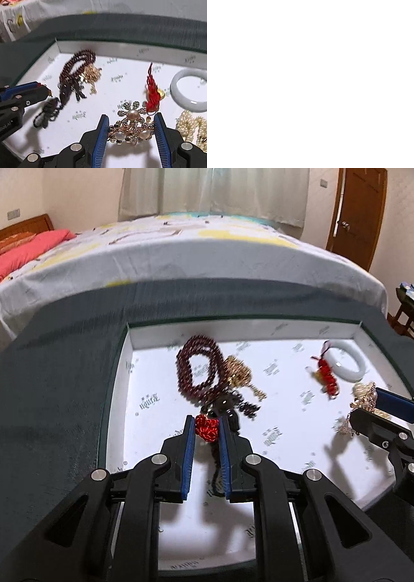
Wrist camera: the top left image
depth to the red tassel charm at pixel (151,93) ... 0.172m
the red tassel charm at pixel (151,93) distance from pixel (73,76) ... 0.121m
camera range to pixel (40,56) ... 0.261m
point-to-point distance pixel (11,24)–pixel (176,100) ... 1.100m
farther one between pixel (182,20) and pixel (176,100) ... Pixel (182,20)
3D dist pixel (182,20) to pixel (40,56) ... 0.360m
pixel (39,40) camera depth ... 0.405m
